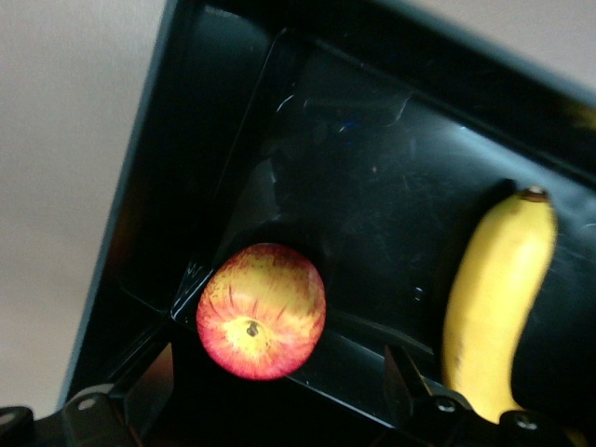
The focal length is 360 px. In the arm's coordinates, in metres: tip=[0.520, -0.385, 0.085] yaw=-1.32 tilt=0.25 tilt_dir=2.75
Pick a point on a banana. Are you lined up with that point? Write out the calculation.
Banana: at (504, 267)
Where the gripper would land: (288, 333)
Gap right in the picture ≈ 0.111 m
Gap up in the picture ≈ 0.031 m
Picture right, in the arm's axes = (cos(yaw), sin(yaw)) = (cos(-1.32), sin(-1.32)) = (0.248, -0.969)
Picture up, in the arm's axes = (-sin(yaw), cos(yaw)) = (0.969, 0.248)
Move = gap right × picture right + gap up × picture up = 0.111 × (0.248, -0.969) + 0.031 × (0.969, 0.248) = (0.058, -0.100) m
Goal = tip + move = (0.520, -0.385) + (0.058, -0.100) = (0.578, -0.485) m
Distance to move = √(0.058² + (-0.100)²) = 0.116 m
Lined up (within 0.02 m)? 0.116 ≥ 0.02, so no
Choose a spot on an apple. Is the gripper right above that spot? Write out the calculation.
Apple: at (262, 309)
Where the gripper would land: (288, 333)
Gap right in the picture ≈ -0.013 m
Gap up in the picture ≈ 0.015 m
Picture right, in the arm's axes = (cos(yaw), sin(yaw)) = (cos(-1.32), sin(-1.32)) = (0.248, -0.969)
Picture up, in the arm's axes = (-sin(yaw), cos(yaw)) = (0.969, 0.248)
Move = gap right × picture right + gap up × picture up = -0.013 × (0.248, -0.969) + 0.015 × (0.969, 0.248) = (0.011, 0.016) m
Goal = tip + move = (0.520, -0.385) + (0.011, 0.016) = (0.531, -0.369) m
Distance to move = √(0.011² + 0.016²) = 0.019 m
Lined up (within 0.02 m)? 0.019 < 0.02, so yes
